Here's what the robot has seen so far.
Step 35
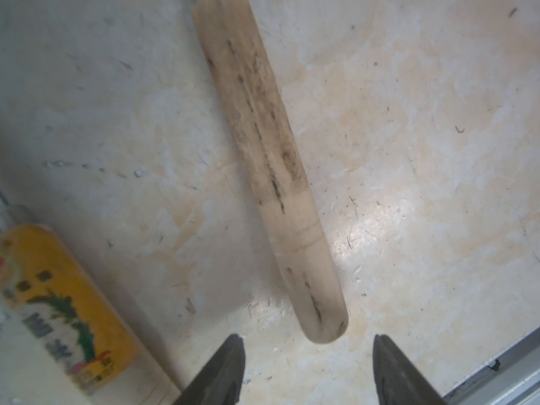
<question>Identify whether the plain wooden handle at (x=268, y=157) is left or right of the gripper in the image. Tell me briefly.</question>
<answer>From what I can see, left.</answer>
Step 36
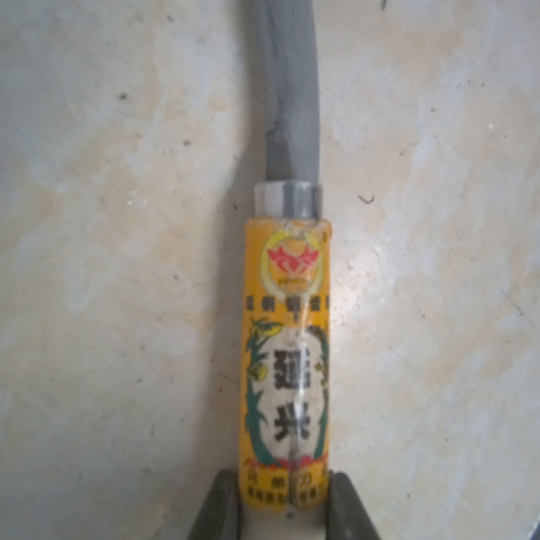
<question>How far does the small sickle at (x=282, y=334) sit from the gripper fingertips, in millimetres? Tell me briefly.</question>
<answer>Estimated at 46 mm.</answer>
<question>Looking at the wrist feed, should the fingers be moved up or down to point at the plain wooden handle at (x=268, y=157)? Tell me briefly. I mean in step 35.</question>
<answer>The gripper should go up.</answer>
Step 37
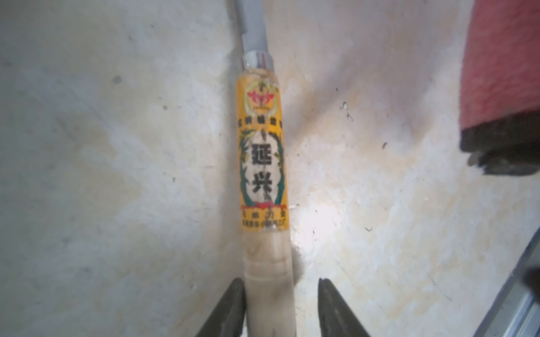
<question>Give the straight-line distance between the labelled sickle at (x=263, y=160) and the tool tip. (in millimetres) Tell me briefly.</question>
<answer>59 mm in a straight line.</answer>
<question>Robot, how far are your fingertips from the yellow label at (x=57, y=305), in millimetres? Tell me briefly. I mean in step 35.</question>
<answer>About 91 mm.</answer>
